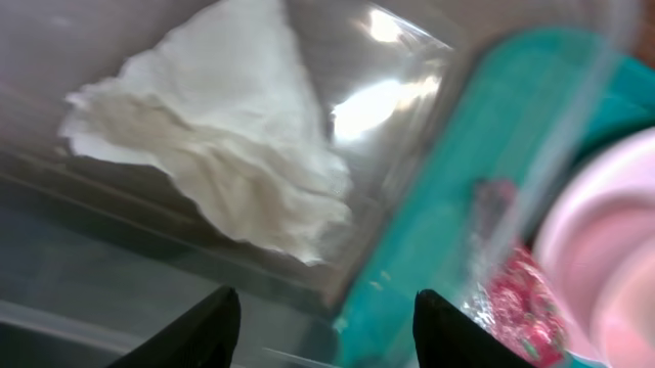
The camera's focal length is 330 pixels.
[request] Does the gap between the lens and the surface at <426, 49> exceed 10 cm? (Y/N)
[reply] Y
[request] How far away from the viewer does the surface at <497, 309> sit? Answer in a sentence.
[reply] The camera sees the surface at <497, 309> at a depth of 22.3 cm.
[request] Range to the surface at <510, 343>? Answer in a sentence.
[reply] The surface at <510, 343> sits 22.1 cm from the camera.
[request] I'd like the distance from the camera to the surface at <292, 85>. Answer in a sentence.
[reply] The depth at the surface at <292, 85> is 16.0 cm.
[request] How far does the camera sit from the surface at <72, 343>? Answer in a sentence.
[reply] The estimated depth of the surface at <72, 343> from the camera is 23.0 cm.
